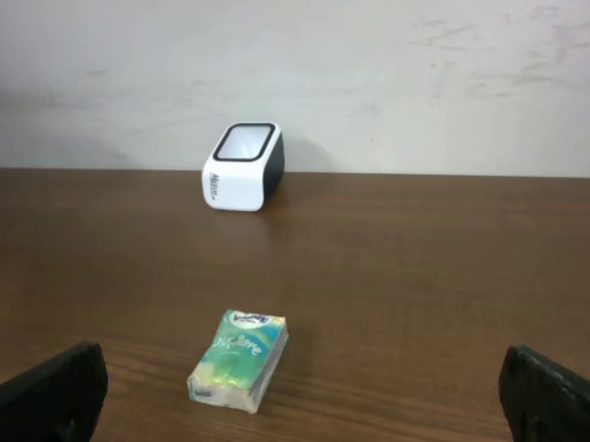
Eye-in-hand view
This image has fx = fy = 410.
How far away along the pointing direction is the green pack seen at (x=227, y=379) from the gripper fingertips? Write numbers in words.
Thirteen centimetres.
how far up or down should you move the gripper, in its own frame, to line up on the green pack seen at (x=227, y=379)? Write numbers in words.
Down: fifteen centimetres.
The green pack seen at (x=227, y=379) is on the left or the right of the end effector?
Left.
